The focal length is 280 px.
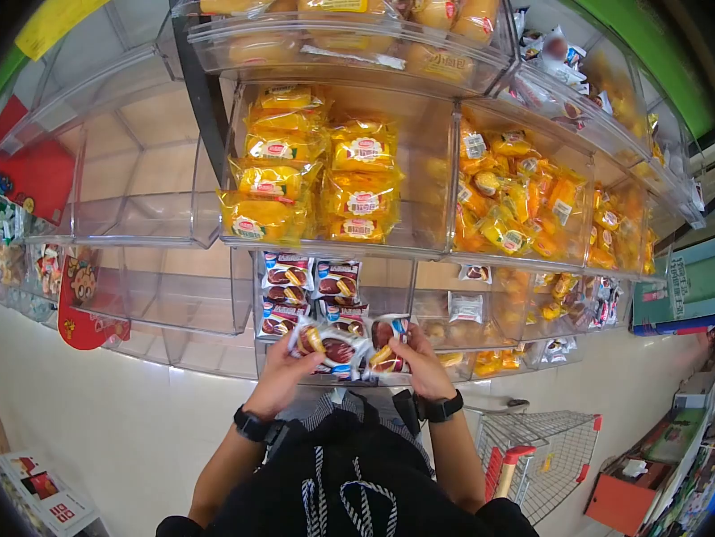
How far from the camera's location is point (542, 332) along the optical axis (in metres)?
0.766

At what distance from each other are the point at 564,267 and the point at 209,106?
0.590 meters

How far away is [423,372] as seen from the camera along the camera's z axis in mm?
360

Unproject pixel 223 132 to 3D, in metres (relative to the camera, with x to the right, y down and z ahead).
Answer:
(-0.171, -0.173, 0.290)

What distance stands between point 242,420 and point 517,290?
730mm

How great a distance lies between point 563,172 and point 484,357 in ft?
2.152

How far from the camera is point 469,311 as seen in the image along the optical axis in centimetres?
65.5

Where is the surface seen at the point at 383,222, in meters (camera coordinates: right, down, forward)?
(0.036, -0.065, 0.386)

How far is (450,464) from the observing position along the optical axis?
312mm

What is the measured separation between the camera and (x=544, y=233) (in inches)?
16.86

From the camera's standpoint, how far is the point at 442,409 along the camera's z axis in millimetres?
336

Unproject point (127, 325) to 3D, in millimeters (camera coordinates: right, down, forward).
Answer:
(-826, 198, 709)

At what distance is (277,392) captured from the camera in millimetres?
316

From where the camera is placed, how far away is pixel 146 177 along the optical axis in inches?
17.79

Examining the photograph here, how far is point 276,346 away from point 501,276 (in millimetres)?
626

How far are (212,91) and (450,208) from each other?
1.107ft

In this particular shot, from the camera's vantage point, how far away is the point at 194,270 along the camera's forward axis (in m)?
0.650
